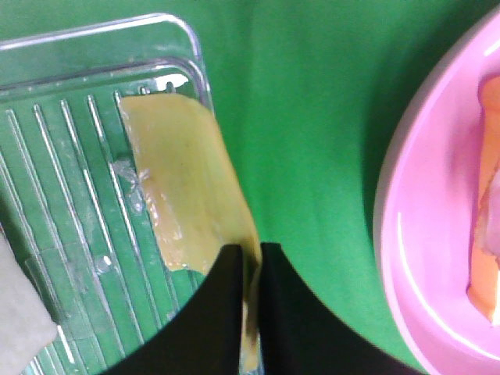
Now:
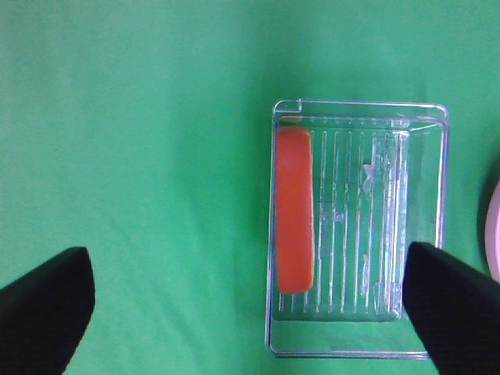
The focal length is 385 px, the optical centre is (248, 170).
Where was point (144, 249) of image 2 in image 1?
out of view
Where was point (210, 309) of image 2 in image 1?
out of view
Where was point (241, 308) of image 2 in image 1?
out of view
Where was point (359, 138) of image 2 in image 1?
[89, 109]
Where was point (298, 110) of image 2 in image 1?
out of view
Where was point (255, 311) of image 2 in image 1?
out of view
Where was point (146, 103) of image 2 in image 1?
out of view
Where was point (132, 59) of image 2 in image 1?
out of view
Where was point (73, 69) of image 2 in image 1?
out of view
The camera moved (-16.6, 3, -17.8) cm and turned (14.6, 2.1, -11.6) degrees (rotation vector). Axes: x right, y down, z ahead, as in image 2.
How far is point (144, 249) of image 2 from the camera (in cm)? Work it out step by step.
Same point in image 1: out of view, so can't triangulate
Estimated depth ≈ 33.3 cm
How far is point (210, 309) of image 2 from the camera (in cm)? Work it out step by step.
Same point in image 1: out of view, so can't triangulate
Estimated depth ≈ 33.9 cm
